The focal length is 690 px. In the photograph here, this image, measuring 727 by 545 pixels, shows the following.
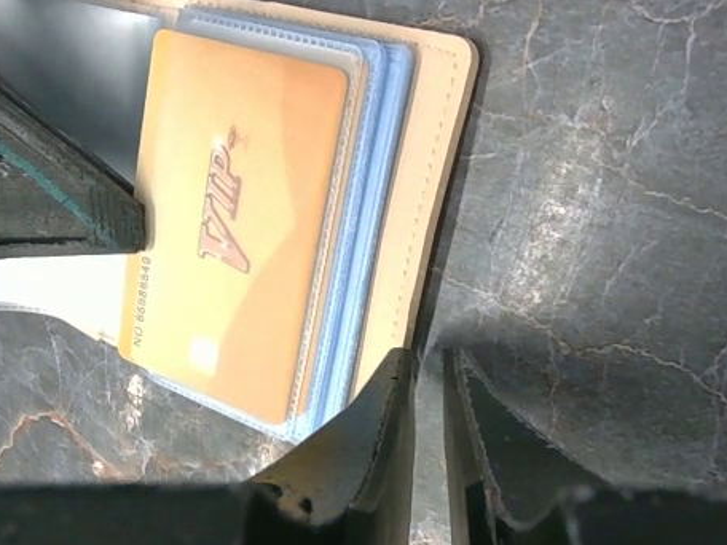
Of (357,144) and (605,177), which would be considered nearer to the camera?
(605,177)

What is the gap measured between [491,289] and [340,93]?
0.053m

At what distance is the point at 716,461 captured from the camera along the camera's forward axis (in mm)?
122

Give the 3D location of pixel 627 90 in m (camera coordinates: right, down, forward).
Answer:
(0.049, -0.034, 0.124)

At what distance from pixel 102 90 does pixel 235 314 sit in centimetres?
8.5

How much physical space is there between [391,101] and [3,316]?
0.183 m

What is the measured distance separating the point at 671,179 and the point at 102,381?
0.606ft

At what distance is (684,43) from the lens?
11.7 cm

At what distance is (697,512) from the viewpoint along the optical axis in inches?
1.21

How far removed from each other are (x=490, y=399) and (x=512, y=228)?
0.148 ft

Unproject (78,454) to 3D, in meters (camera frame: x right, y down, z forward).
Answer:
(-0.096, 0.062, 0.244)

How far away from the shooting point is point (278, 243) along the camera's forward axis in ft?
0.536

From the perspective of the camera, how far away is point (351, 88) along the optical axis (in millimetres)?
149

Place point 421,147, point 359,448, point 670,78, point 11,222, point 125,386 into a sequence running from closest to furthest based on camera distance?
point 359,448
point 670,78
point 421,147
point 11,222
point 125,386

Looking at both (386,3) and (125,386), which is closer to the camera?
(386,3)

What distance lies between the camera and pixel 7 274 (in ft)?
0.810

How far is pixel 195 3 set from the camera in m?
0.183

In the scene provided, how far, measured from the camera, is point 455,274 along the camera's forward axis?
150 mm

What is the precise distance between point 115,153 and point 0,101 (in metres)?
0.044

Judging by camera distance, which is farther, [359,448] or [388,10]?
[388,10]

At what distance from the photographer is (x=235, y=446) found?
19.8 cm

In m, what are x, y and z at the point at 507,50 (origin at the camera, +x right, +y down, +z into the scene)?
(0.029, -0.045, 0.137)

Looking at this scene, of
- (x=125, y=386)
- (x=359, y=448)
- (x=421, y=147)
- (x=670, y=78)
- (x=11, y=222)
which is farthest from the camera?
(x=125, y=386)
